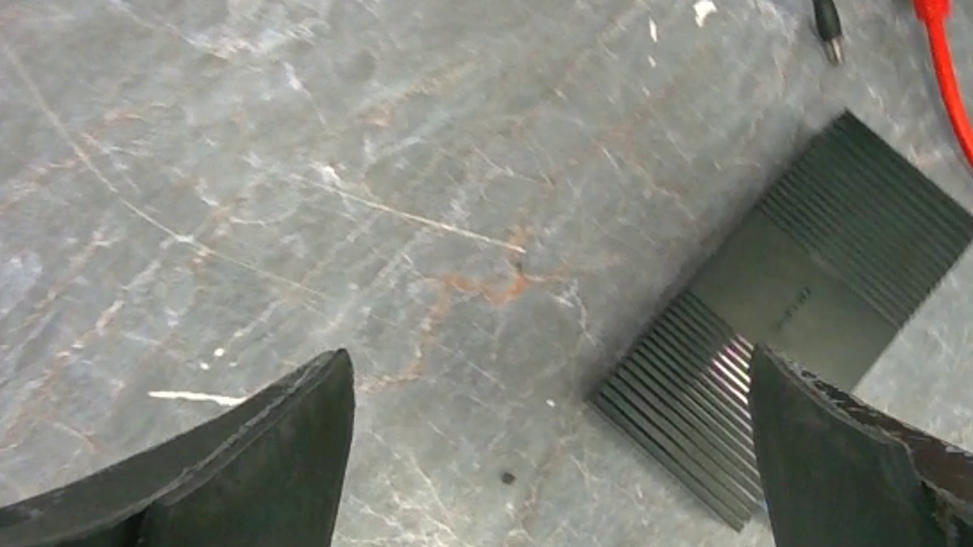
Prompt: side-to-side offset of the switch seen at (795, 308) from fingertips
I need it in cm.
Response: Right by 8.2 cm.

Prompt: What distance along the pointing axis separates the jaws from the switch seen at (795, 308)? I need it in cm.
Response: Roughly 7.9 cm.

